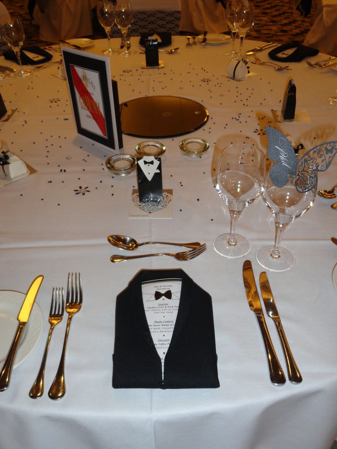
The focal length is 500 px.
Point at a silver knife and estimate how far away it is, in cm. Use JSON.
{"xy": [263, 327], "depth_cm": 68.3}
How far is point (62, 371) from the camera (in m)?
0.638
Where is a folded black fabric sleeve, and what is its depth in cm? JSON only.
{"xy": [182, 344], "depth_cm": 65.5}
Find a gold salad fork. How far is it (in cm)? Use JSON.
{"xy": [71, 311], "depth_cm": 71.2}
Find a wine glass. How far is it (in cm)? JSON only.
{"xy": [238, 192], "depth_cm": 84.9}
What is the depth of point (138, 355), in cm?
64.5
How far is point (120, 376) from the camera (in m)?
0.625
